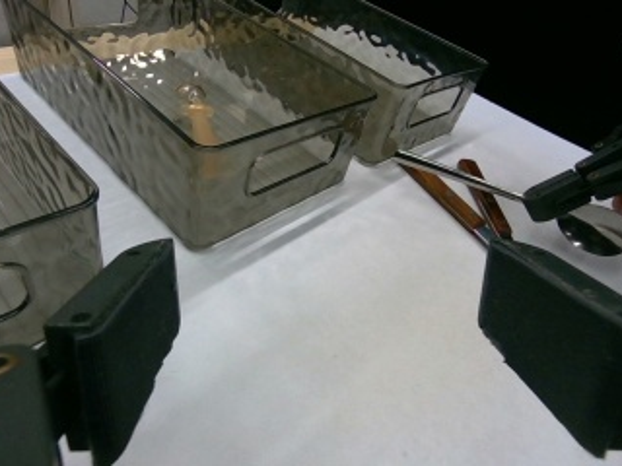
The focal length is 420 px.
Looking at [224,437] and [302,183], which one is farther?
[302,183]

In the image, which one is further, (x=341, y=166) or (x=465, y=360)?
(x=341, y=166)

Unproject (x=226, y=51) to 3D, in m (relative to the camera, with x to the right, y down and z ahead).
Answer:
(-0.078, -0.168, 0.386)

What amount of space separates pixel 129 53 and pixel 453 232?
0.352m

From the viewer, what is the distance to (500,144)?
463mm

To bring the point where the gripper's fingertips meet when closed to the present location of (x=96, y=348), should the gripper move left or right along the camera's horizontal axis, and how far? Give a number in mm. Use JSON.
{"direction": "left", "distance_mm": 38}

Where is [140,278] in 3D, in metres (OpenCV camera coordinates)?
(-0.032, 0.009, 0.077)

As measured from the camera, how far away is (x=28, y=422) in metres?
0.049

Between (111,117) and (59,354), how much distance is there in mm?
233

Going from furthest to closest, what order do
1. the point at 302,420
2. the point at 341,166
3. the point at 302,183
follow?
the point at 341,166, the point at 302,183, the point at 302,420

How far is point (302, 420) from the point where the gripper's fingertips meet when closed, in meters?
0.117

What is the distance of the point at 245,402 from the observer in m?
0.198

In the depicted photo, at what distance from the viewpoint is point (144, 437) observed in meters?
0.176

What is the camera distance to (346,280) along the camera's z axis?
0.883 ft

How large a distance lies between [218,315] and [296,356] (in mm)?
47

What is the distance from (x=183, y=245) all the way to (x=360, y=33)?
0.367 metres

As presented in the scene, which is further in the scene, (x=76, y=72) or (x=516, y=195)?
(x=516, y=195)

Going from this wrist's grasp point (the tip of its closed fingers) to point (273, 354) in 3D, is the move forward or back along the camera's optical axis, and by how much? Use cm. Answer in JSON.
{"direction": "forward", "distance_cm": 10.6}

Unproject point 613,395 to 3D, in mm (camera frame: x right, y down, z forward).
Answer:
(48, 26, 68)

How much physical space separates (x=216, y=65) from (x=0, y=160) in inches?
8.22

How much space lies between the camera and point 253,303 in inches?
9.42

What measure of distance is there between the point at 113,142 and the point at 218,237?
0.312 feet

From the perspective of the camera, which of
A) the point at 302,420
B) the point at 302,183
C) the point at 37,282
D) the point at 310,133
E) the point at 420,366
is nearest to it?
the point at 37,282

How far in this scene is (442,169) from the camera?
0.357 m

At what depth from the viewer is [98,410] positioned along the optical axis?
6.4cm

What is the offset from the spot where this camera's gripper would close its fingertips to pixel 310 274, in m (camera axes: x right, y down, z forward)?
(-0.007, 0.019, 0.152)

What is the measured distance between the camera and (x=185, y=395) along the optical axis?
0.193 meters
